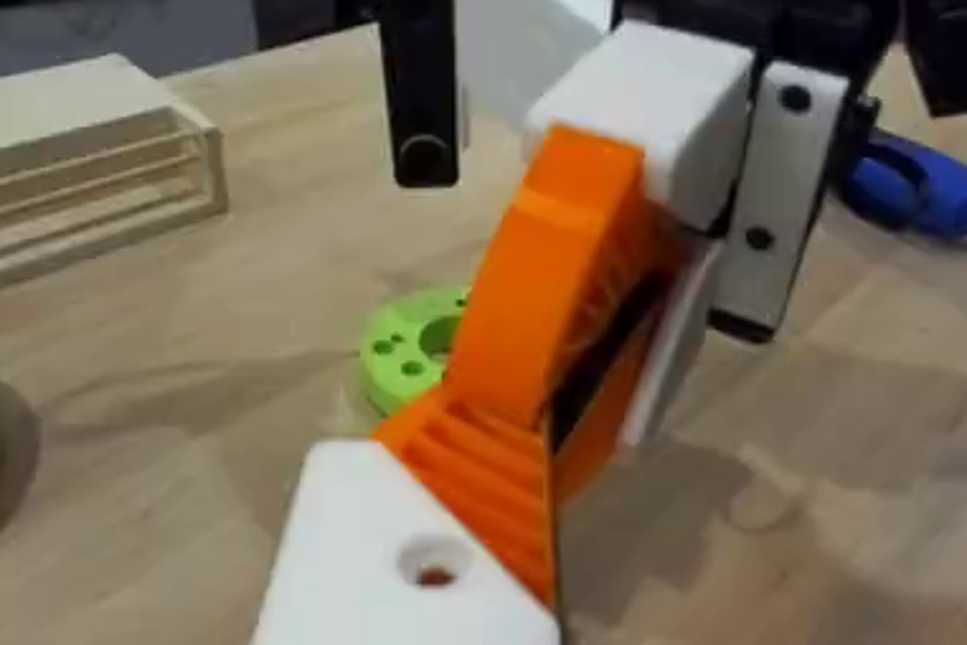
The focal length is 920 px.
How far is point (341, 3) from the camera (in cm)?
288.1
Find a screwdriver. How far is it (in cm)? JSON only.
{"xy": [937, 186], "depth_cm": 55.3}
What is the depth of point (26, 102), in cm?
47.8
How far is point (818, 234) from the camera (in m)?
0.564
